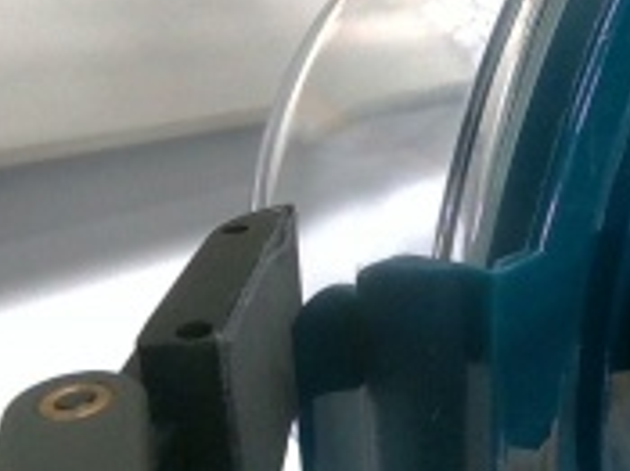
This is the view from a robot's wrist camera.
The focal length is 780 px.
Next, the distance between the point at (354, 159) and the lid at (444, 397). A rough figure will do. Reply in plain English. The point at (354, 159) and the lid at (444, 397) sit about 6 cm from each other.
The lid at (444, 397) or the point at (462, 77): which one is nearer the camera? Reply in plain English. Of the two, the lid at (444, 397) and the point at (462, 77), the one nearest the camera is the lid at (444, 397).
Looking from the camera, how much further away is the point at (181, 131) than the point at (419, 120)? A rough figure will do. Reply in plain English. Behind the point at (419, 120), at a greater camera distance, sits the point at (181, 131), by 19 cm.
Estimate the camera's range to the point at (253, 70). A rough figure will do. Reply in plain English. The depth at the point at (253, 70) is 34 cm.
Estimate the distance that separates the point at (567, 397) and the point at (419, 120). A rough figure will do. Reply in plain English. The point at (567, 397) and the point at (419, 120) sit about 5 cm from each other.
